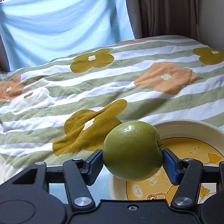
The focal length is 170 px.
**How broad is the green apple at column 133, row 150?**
roughly 46 millimeters

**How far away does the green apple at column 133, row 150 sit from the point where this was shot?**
Close to 120 millimeters.

